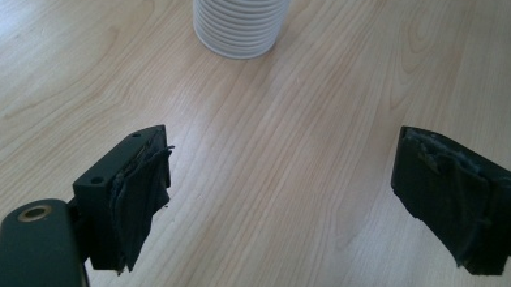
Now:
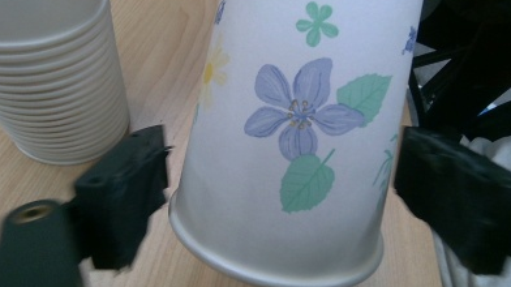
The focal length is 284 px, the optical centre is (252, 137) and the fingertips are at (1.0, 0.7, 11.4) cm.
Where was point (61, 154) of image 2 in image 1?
[227, 48]
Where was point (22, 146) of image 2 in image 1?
[200, 34]
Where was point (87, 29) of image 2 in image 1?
out of view
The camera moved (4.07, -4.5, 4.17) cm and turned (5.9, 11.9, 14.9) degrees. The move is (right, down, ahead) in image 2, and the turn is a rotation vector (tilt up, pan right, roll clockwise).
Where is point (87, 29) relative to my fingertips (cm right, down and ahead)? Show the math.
In image 1: out of view, so can't triangulate
Depth by eye: about 12.4 cm
Right of the camera = (x - centre x) * depth / focal length = (87 - 252) * 12.4 / 284 = -7.2 cm
Down from the camera = (y - centre y) * depth / focal length = (29 - 137) * 12.4 / 284 = -4.7 cm
Offset = (right, down, depth) - fingertips = (-7.2, -4.7, 12.4) - (1.0, 0.7, 11.4) = (-8.2, -5.4, 1.0) cm
Between the fingers? no
